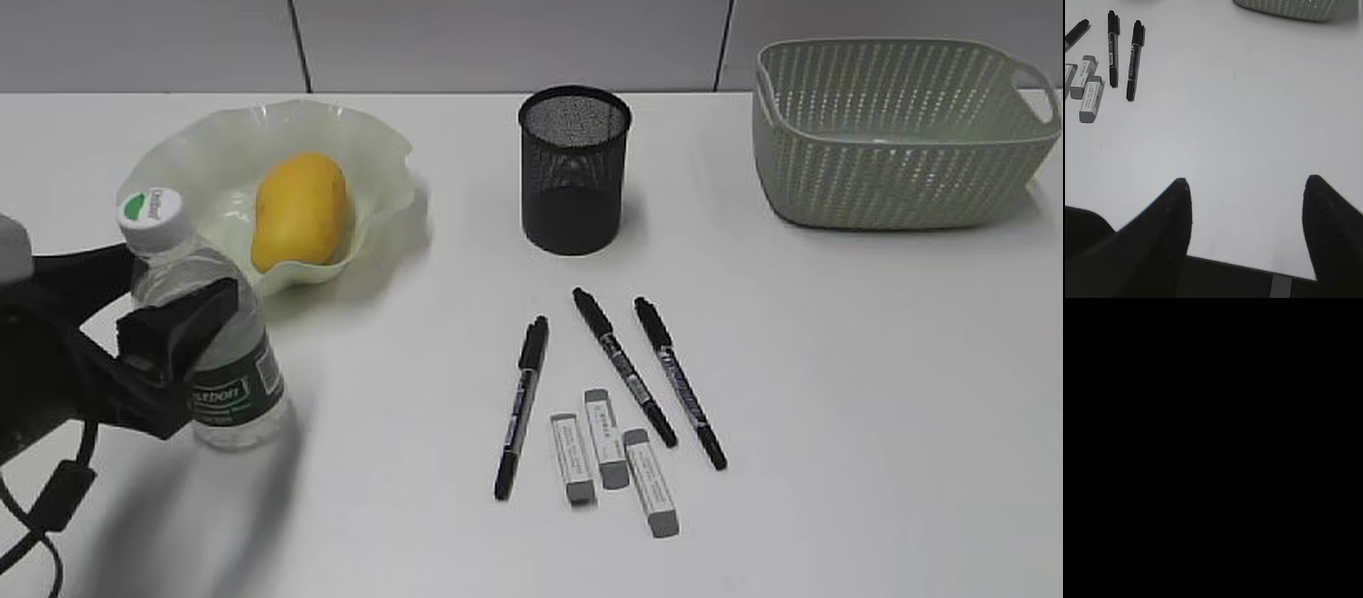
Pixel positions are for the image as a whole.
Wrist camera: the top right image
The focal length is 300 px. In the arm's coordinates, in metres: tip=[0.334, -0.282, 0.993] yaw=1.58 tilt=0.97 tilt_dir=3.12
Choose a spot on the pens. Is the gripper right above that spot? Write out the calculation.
Pens: pixel (1112, 46)
Spot straight below the gripper: (1237, 273)
Offset right in the image: about -0.173 m
Offset up in the image: about 0.283 m
Image right, in the arm's axes = (cos(yaw), sin(yaw)) = (cos(1.58), sin(1.58)) = (-0.009, 1.000)
Image up, in the arm's axes = (-sin(yaw), cos(yaw)) = (-1.000, -0.009)
Move = offset right * image right + offset up * image up = -0.173 * (-0.009, 1.000) + 0.283 * (-1.000, -0.009) = (-0.281, -0.176) m
Target = tip + move = (0.334, -0.282) + (-0.281, -0.176) = (0.053, -0.458) m
Distance to move = sqrt((-0.281)^2 + (-0.176)^2) = 0.332 m
Lined up (within 0.02 m)? 0.332 >= 0.02, so no
